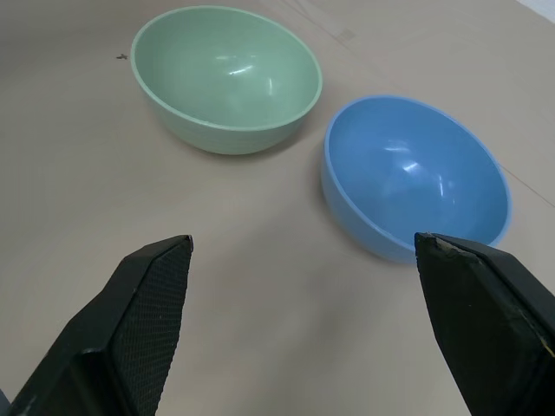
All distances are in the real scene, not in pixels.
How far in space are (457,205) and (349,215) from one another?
12.5 cm

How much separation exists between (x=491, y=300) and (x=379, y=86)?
0.340 m

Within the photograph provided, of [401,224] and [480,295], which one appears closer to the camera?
[480,295]

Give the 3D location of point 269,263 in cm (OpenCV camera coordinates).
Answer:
(-0.2, 3.7, 22.8)

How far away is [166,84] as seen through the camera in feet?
0.858

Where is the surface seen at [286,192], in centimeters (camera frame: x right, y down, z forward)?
(1.0, -1.1, 26.1)

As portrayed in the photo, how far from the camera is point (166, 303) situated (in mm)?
80

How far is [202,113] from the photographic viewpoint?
276 millimetres

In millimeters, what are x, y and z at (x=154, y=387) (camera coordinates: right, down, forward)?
(-25, 38, 72)

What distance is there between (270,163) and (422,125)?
126 millimetres

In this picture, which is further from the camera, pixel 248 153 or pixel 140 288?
pixel 248 153

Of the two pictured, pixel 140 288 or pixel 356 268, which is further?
pixel 356 268

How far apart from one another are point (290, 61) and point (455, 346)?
0.264 m

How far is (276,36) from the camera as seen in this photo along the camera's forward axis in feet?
0.936

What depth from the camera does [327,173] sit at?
0.215m

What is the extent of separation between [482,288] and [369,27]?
43.6 cm

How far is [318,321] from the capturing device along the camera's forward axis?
21.4cm

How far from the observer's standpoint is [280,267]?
0.229 meters

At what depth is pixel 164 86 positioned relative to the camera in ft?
0.851

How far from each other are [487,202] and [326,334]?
0.534 ft

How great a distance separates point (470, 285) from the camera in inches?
2.82
